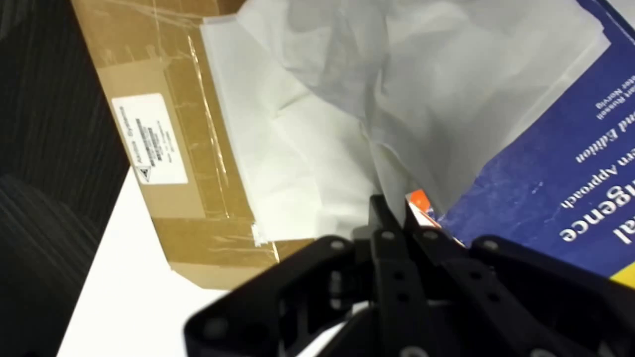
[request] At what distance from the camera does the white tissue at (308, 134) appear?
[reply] 6.2 inches
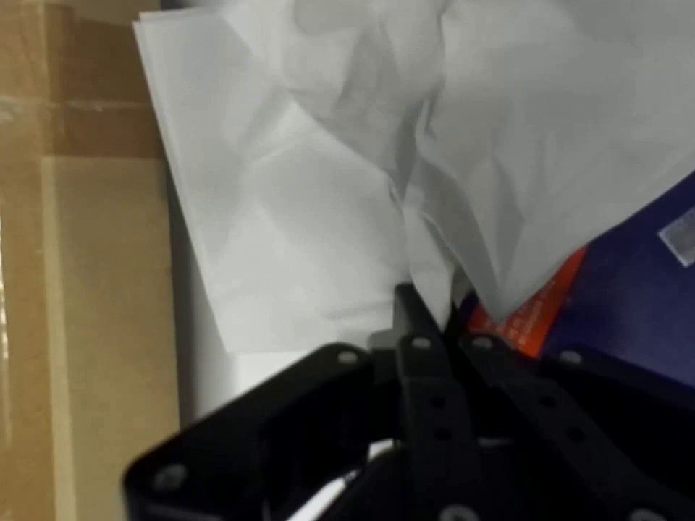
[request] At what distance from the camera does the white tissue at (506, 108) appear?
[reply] 6.1 inches
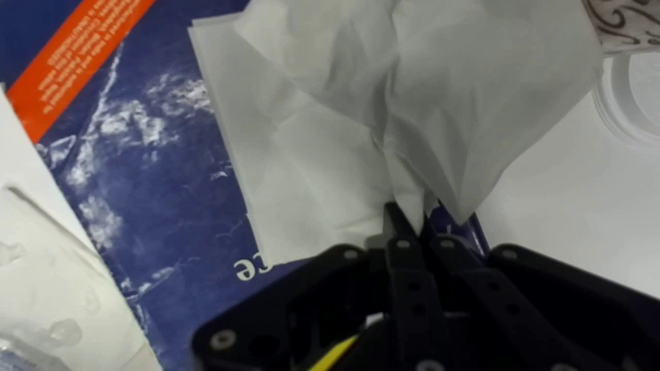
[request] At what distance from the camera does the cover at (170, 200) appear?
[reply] 7.0 inches
